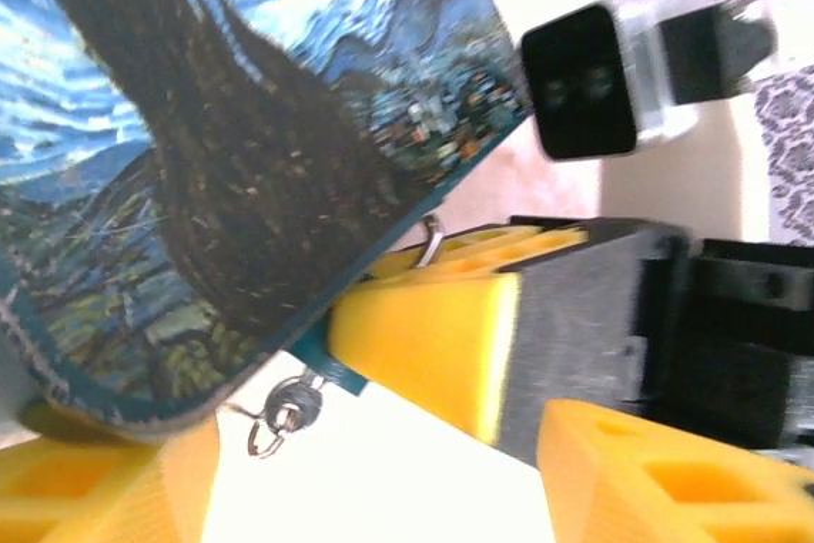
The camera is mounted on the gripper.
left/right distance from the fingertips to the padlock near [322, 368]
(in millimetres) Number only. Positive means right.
-12
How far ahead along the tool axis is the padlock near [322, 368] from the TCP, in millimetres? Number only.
23
